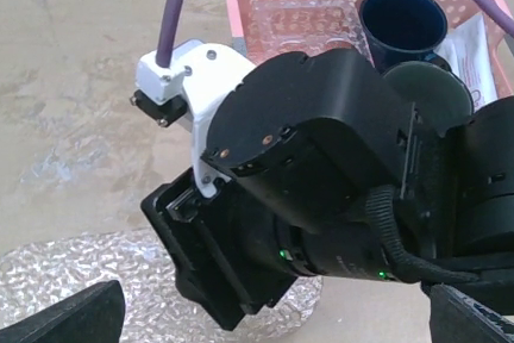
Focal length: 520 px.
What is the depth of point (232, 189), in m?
0.292
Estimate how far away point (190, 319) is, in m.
0.429
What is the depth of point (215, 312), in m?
0.320
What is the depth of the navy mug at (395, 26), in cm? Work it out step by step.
True size: about 8.2 cm
Edges: (366, 34), (444, 14)
Apparent size = sqrt((444 - 366)^2 + (34 - 14)^2) = 81 px
Distance from the camera = focal length * true size / apparent size = 520 * 8.2 / 81 = 52.6 cm
